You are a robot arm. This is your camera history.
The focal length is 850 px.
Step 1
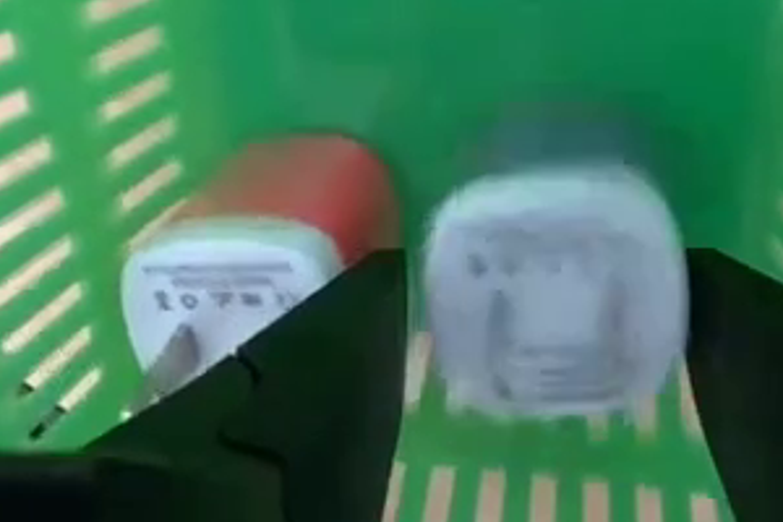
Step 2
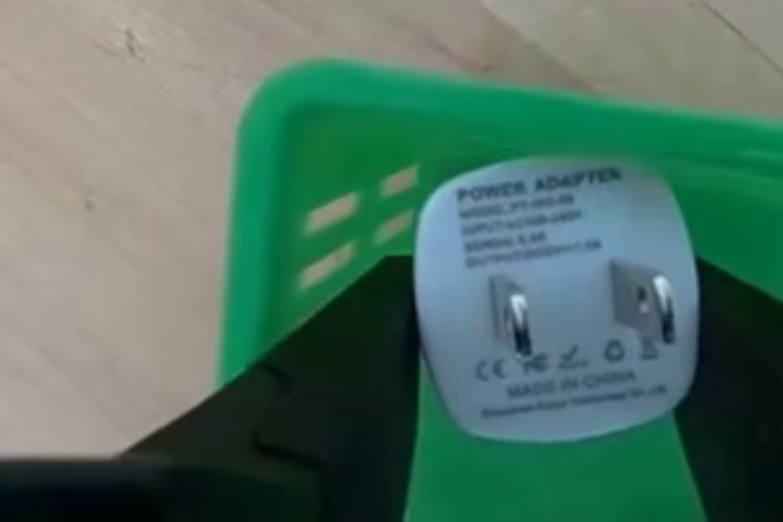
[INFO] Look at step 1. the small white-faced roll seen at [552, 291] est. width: 3.2cm
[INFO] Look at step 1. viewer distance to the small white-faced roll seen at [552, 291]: 10.4cm
